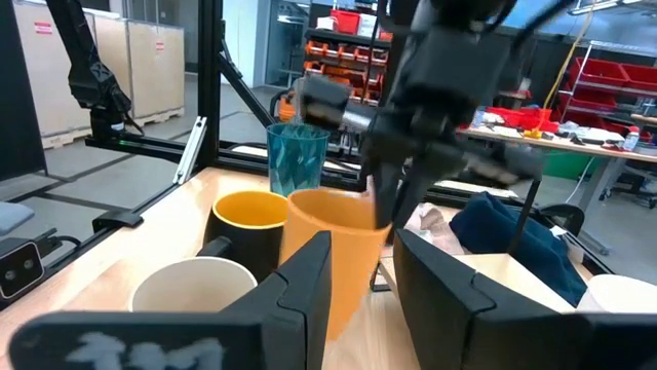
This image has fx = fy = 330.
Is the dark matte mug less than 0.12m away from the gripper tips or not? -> No.
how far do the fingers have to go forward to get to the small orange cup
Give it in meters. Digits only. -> 0.14
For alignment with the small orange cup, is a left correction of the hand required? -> Yes.
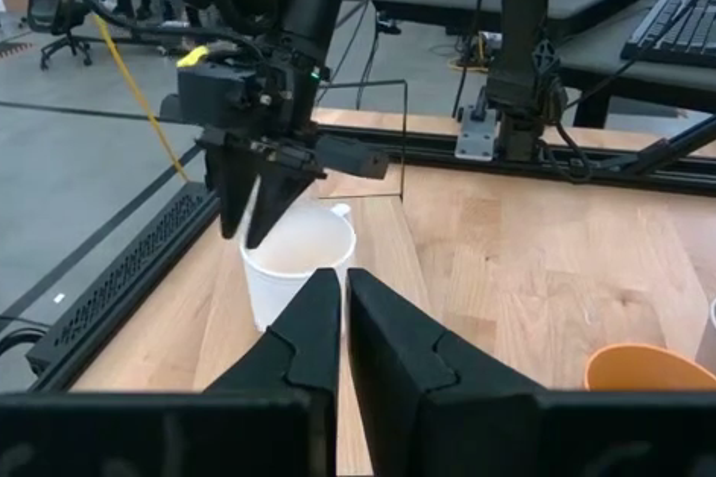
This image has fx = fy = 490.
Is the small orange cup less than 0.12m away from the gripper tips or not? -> No.
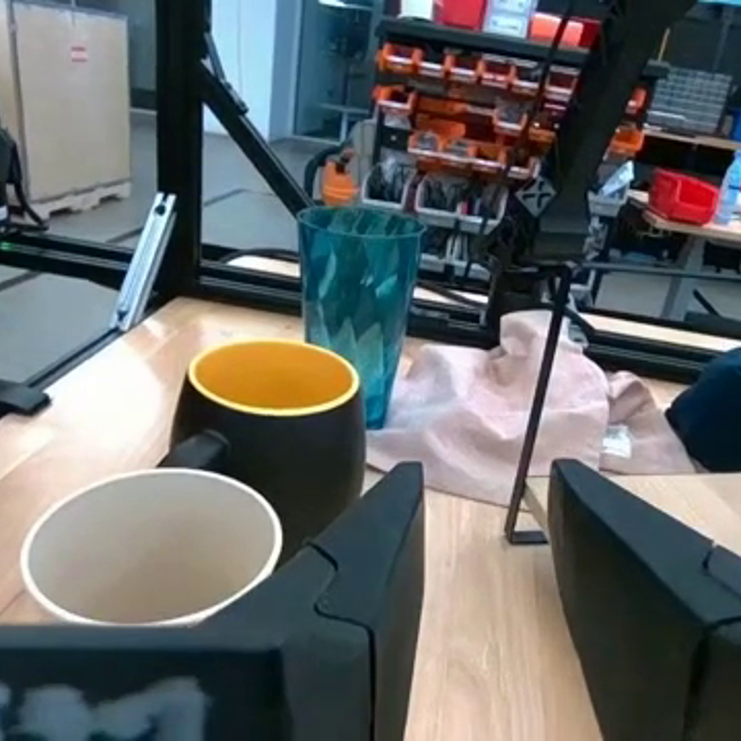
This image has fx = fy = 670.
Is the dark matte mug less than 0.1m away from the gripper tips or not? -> No.
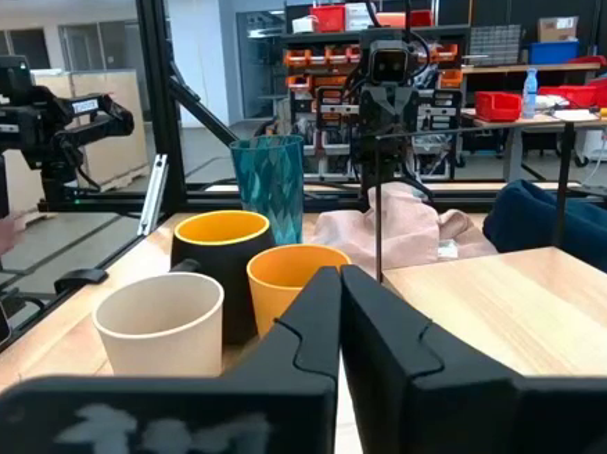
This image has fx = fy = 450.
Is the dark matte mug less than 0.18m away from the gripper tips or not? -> No.
